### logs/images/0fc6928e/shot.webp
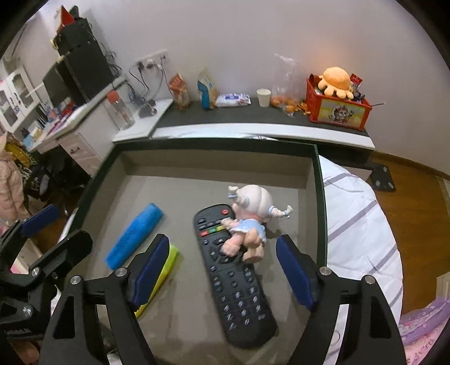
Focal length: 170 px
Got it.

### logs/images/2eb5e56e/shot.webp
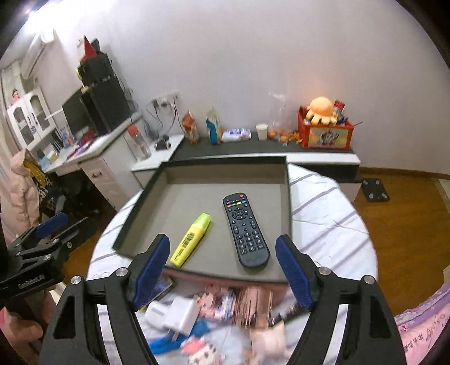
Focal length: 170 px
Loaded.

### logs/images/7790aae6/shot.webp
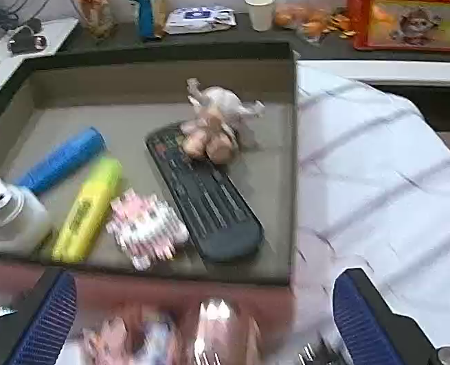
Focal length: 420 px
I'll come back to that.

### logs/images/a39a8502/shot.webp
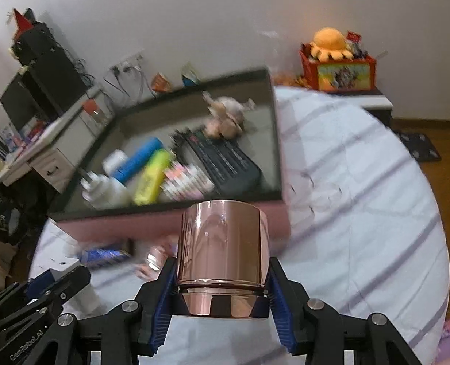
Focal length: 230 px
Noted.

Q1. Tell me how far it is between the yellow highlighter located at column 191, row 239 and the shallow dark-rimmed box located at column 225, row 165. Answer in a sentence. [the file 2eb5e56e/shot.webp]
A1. The direct distance between the yellow highlighter located at column 191, row 239 and the shallow dark-rimmed box located at column 225, row 165 works out to 16.7 cm.

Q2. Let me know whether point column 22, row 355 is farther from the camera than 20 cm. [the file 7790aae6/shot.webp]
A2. no

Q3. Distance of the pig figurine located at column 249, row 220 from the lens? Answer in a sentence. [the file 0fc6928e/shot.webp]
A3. Seen from the camera, the pig figurine located at column 249, row 220 lies at a depth of 15.0 cm.

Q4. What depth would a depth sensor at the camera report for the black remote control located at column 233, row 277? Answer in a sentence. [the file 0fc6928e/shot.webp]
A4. The estimated depth of the black remote control located at column 233, row 277 from the camera is 14.3 cm.

